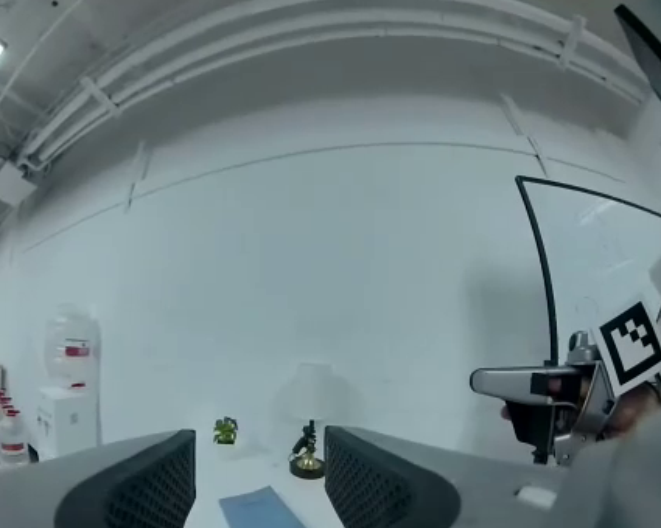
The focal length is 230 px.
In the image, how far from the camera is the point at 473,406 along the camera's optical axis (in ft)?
2.570

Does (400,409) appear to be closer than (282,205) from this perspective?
Yes

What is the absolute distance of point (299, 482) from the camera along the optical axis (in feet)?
1.731

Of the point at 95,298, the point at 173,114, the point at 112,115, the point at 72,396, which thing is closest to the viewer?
the point at 72,396

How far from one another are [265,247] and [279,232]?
97 millimetres

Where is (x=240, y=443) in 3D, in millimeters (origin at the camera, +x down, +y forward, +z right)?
(731, 728, -333)

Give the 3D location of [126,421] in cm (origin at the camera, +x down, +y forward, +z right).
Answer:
(81.7, 74.2, -103.7)

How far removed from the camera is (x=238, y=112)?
1.430m

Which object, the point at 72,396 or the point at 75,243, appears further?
the point at 75,243

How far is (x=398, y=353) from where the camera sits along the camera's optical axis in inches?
34.00

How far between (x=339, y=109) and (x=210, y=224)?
3.296ft

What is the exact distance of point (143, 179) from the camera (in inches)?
51.81

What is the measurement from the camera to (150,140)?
146.6 cm

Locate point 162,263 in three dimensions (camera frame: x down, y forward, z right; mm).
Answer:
(-36, 1060, -891)

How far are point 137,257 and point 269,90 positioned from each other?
1435 mm

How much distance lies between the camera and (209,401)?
2.620ft

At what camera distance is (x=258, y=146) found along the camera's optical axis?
127.8 cm

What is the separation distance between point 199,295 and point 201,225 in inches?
15.44

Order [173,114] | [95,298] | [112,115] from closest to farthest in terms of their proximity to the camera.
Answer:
[95,298]
[112,115]
[173,114]

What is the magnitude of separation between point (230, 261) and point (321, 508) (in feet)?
3.310

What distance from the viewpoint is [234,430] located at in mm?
649

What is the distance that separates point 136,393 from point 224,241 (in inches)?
37.10

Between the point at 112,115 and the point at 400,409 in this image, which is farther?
the point at 112,115
